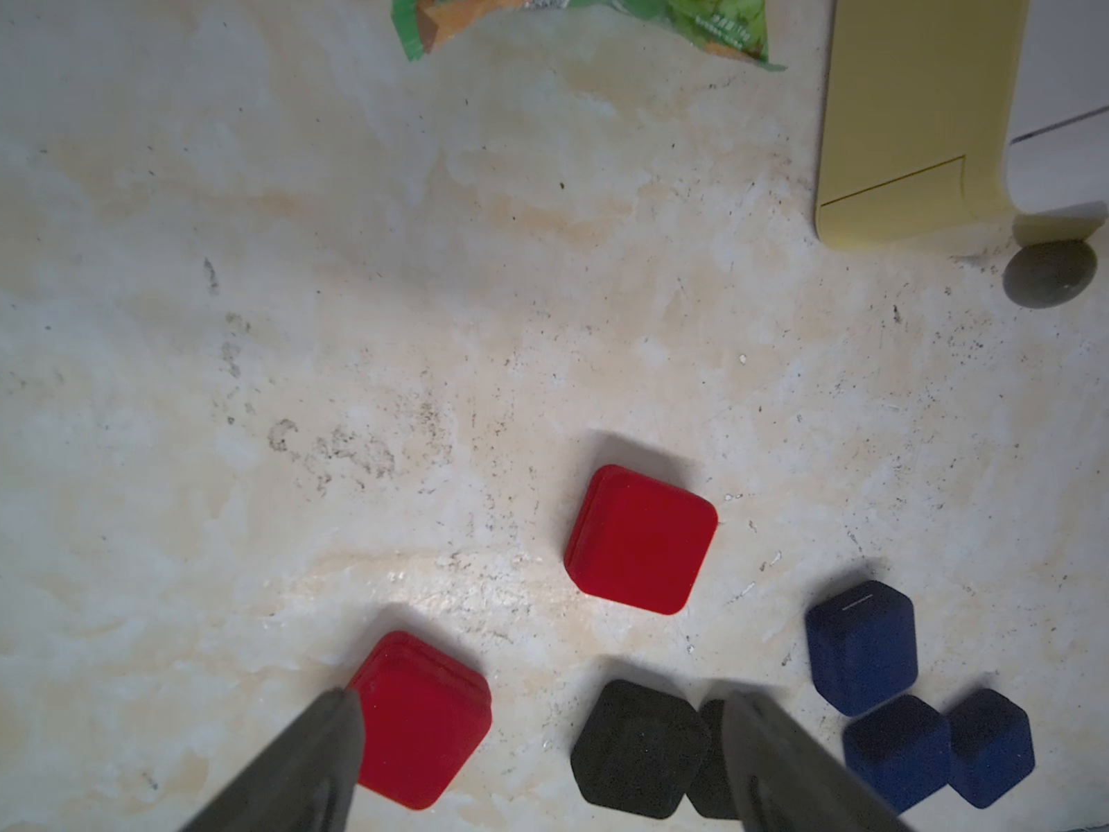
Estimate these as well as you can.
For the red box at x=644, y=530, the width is 6.0 cm.
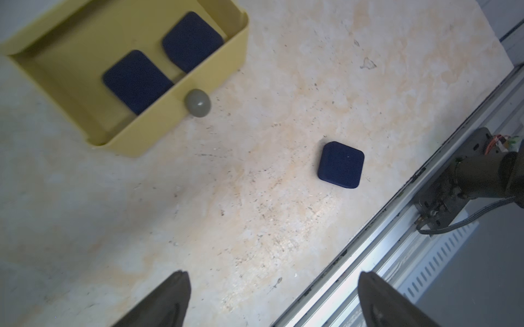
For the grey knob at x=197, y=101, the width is 2.6 cm.
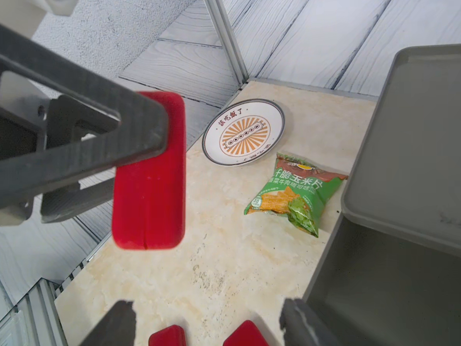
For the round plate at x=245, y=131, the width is 19.9 cm.
